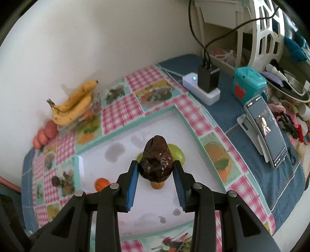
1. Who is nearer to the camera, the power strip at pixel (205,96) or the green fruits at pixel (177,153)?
the green fruits
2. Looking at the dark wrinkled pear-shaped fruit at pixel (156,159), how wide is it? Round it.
roughly 3 centimeters
